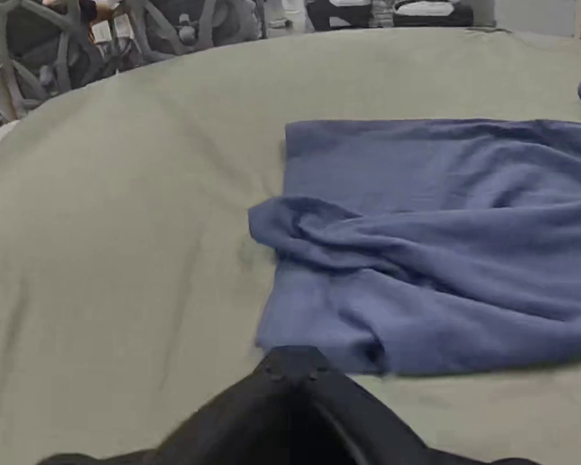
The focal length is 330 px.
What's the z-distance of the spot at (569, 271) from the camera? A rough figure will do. 17 cm
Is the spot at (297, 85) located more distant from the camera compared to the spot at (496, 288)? Yes
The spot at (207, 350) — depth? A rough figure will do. 19 cm
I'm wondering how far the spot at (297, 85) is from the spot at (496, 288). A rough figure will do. 44 cm
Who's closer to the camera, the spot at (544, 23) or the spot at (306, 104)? The spot at (306, 104)
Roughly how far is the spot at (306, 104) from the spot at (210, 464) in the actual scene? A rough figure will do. 44 cm
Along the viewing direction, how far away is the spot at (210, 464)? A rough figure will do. 6 cm
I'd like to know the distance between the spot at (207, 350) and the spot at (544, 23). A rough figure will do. 360 cm
